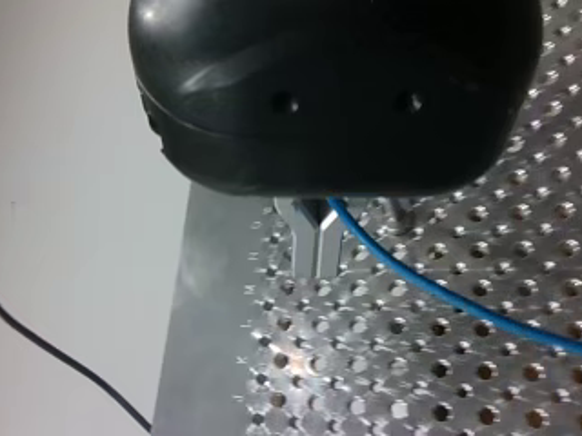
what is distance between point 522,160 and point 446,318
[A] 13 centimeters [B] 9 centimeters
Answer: B
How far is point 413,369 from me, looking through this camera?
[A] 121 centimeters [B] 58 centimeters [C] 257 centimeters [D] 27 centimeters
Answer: D
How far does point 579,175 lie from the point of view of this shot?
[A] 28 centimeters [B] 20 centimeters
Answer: A
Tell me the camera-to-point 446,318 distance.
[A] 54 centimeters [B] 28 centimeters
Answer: B
